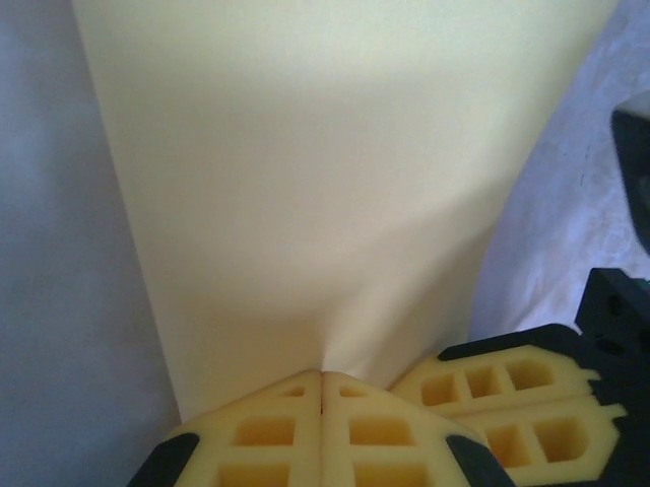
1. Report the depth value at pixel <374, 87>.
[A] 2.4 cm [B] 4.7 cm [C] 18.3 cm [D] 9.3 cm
[D] 9.3 cm
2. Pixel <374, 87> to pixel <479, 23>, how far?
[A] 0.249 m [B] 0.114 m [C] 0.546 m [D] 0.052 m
[D] 0.052 m
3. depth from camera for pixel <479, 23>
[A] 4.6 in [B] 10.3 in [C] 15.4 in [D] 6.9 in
[A] 4.6 in
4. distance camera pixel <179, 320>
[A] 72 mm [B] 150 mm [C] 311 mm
[A] 72 mm
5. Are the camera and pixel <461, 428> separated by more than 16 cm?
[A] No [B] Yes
[A] No
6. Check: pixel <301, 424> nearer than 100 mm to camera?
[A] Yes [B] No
[A] Yes
